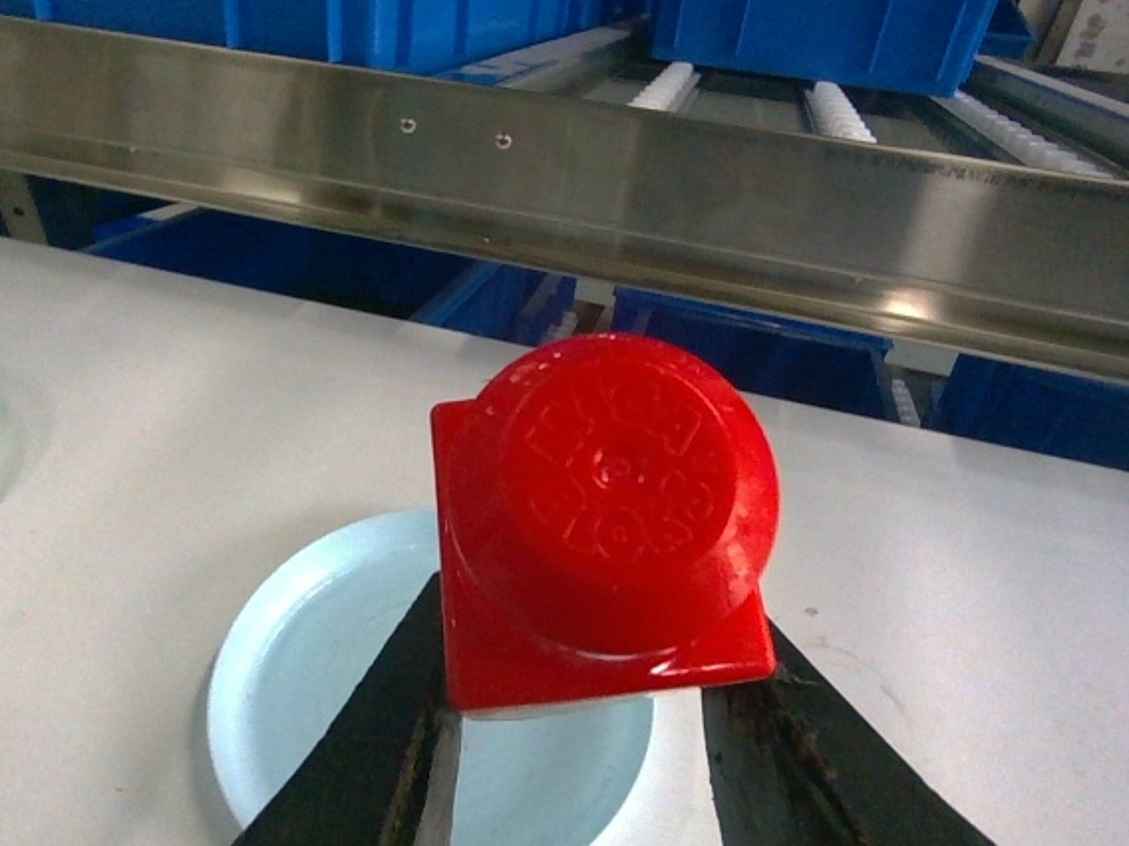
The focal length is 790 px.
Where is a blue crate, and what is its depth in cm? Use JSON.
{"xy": [879, 6], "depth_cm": 78.0}
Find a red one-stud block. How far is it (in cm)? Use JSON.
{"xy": [609, 497], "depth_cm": 6.7}
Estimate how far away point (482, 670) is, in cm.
7.6
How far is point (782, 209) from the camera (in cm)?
42.0
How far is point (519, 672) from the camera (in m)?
0.076
